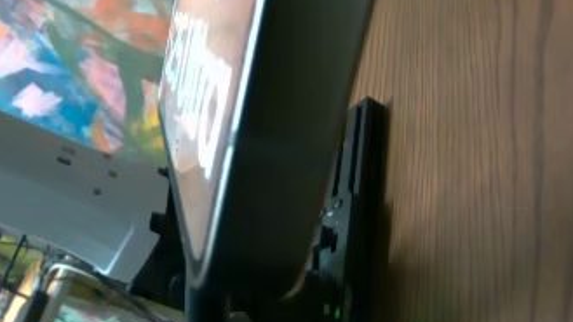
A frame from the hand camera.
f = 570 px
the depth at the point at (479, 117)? approx. 41.9 centimeters
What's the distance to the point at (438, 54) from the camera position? approx. 49.6 centimeters
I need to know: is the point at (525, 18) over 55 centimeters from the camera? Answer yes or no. no
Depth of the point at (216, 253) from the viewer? approx. 6.1 centimeters
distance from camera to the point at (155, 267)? approx. 31.9 centimeters
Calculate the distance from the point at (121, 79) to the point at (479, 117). approx. 86.9 centimeters
